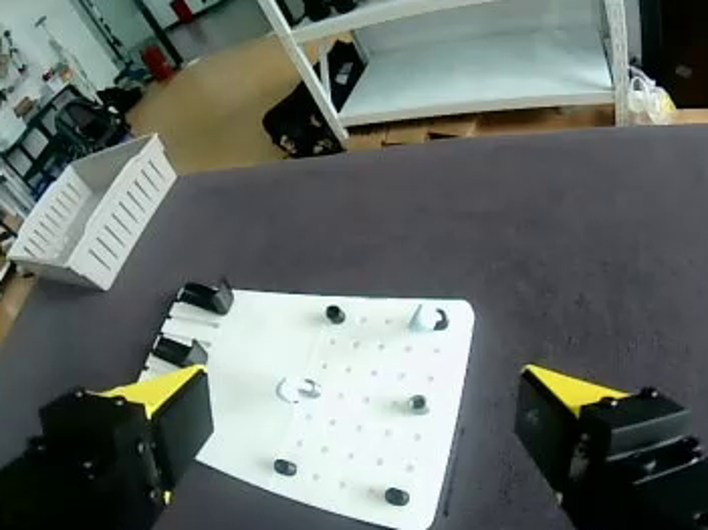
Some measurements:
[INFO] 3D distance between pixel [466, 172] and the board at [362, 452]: 254 millimetres.
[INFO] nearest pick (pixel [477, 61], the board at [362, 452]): The board at [362, 452].
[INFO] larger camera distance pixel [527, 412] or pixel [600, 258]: Pixel [600, 258].
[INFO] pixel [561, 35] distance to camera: 1425 millimetres.
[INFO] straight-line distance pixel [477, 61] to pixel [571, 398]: 1747 millimetres.
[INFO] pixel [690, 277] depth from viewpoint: 224 millimetres.
